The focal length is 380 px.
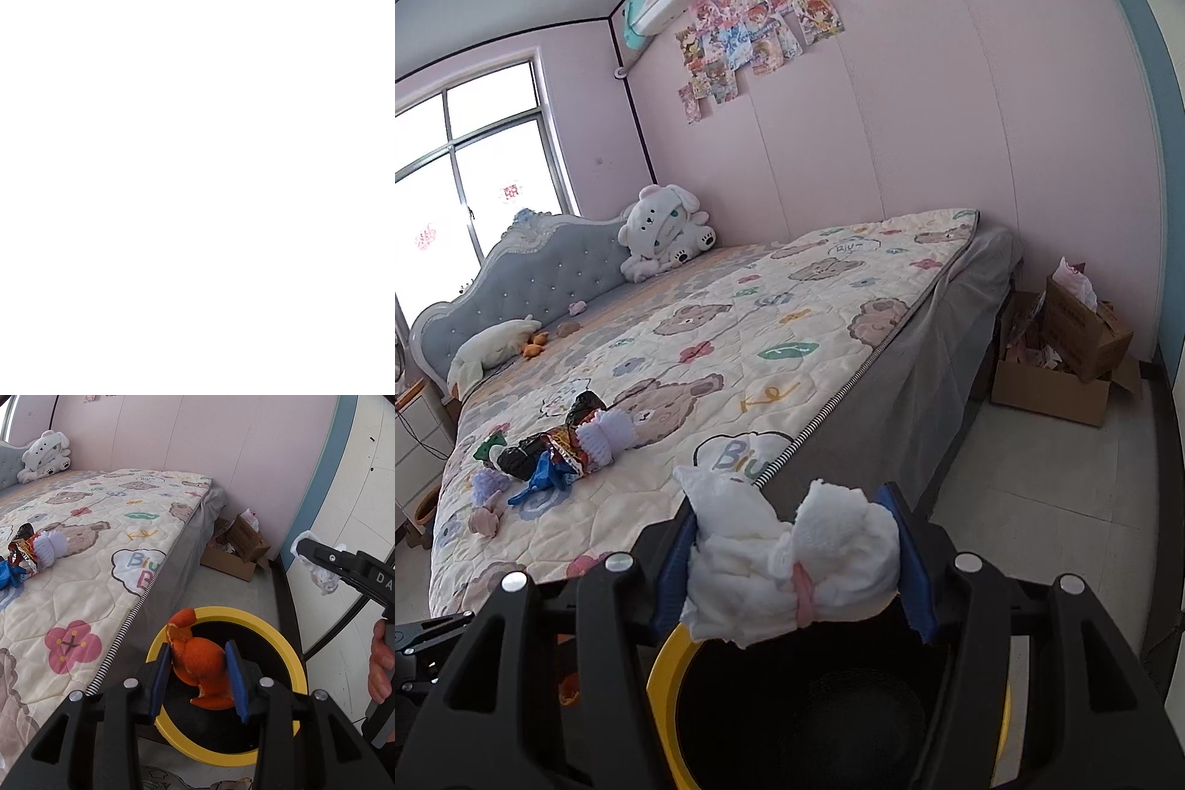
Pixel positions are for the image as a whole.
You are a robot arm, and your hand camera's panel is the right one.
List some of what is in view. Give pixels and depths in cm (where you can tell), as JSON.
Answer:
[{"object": "plush toy", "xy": [666, 230], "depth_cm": 213.6}, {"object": "open cardboard box", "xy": [1066, 358], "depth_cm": 101.1}, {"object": "crumpled white tissue wad", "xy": [793, 577], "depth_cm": 9.0}, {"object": "nightstand", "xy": [397, 438]}]

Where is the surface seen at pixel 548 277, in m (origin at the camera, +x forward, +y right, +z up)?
(1.908, -1.515, 0.740)

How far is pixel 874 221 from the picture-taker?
1563 mm

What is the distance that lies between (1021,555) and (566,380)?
1.23 metres

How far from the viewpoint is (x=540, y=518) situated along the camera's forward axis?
0.39m

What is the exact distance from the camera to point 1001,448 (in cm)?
101.6

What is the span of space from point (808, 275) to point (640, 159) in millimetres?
2212

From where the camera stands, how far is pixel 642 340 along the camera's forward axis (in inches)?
37.13

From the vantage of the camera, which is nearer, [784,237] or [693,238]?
[784,237]

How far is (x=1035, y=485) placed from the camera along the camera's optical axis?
2.835 feet

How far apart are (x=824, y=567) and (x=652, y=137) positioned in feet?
9.91

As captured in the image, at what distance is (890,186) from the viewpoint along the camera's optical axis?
1400mm

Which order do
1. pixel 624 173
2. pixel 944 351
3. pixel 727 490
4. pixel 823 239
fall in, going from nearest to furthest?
1. pixel 727 490
2. pixel 944 351
3. pixel 823 239
4. pixel 624 173

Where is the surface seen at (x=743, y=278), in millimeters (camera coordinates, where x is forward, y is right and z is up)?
(1259, -163, 407)

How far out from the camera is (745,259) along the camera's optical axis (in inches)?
67.99

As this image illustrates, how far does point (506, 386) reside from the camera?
44.70 inches

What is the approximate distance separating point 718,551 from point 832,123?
1.81m

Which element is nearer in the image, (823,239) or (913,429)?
(913,429)
